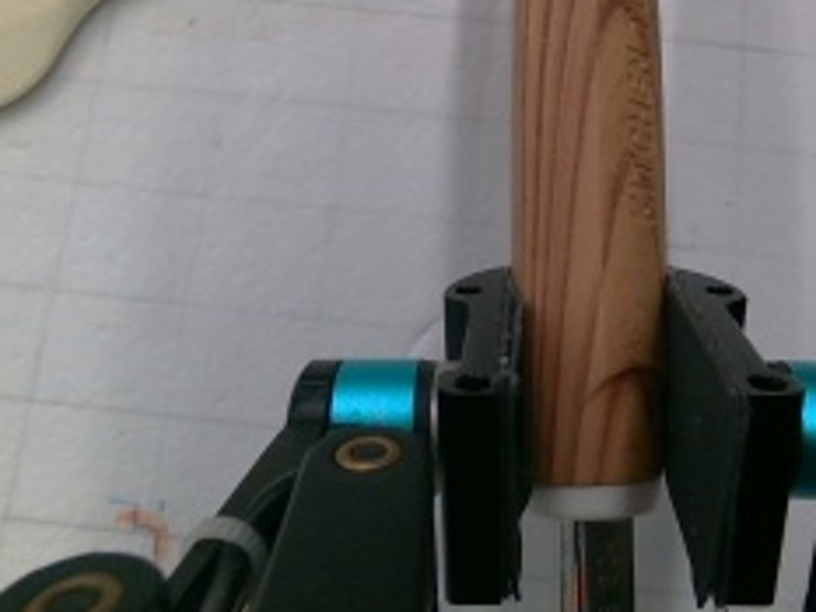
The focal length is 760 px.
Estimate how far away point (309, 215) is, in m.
0.135
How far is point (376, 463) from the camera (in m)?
0.070
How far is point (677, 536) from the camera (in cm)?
12.3
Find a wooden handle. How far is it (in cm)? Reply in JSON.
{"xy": [590, 131], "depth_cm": 9.0}
